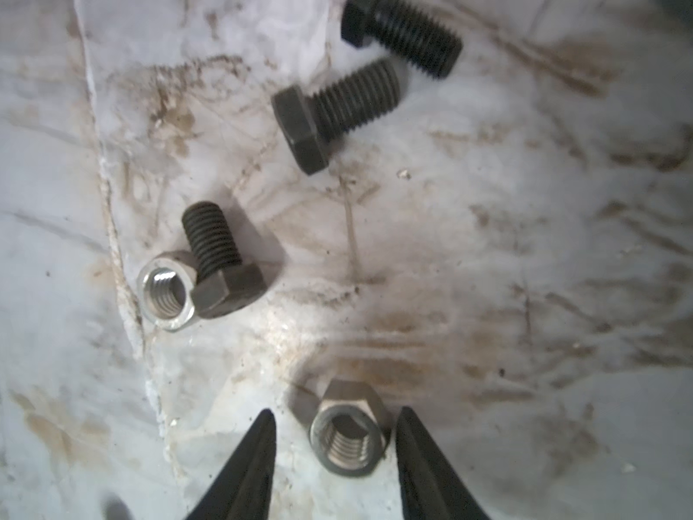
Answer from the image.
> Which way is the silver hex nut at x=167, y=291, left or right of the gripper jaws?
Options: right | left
left
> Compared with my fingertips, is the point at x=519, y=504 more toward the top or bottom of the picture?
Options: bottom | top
bottom
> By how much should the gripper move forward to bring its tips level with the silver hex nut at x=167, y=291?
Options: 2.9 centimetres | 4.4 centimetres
2.9 centimetres
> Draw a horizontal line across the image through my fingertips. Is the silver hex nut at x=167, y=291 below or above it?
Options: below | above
above
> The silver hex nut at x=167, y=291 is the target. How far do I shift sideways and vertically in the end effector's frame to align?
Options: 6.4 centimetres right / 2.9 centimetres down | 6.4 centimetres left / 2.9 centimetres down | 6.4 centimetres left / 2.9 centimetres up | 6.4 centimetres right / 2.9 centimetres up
6.4 centimetres left / 2.9 centimetres up
